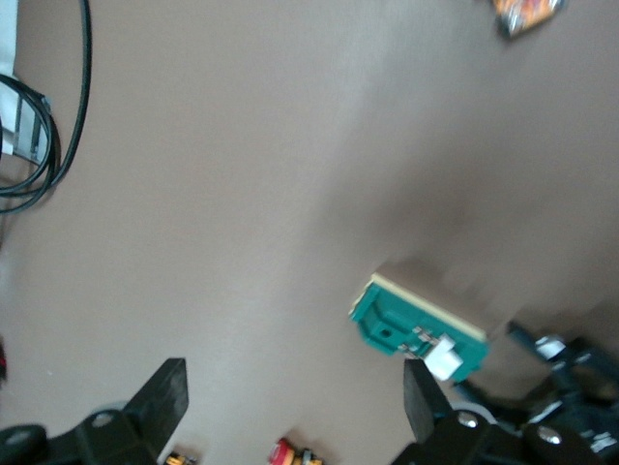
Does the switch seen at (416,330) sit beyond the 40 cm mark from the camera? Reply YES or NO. NO
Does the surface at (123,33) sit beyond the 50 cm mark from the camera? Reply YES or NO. NO
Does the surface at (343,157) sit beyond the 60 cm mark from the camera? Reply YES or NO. NO
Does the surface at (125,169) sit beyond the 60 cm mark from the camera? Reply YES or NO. NO
